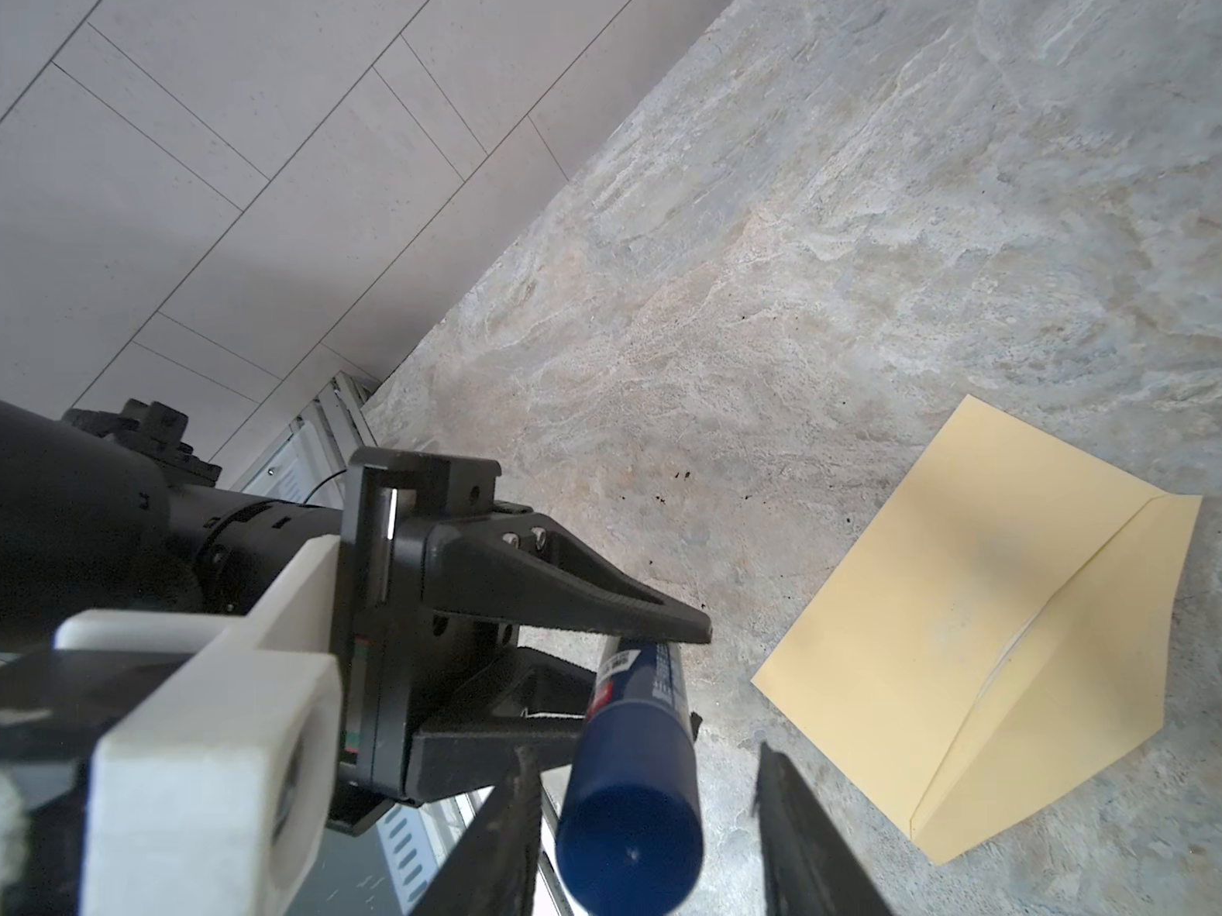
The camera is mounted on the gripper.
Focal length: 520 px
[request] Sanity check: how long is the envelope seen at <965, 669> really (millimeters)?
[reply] 219 millimeters, roughly.
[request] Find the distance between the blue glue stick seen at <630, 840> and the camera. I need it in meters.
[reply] Maybe 0.088 meters.
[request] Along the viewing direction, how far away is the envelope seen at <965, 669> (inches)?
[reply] It's 11.3 inches away.
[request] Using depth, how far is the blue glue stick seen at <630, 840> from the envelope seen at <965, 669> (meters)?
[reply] ~0.272 meters
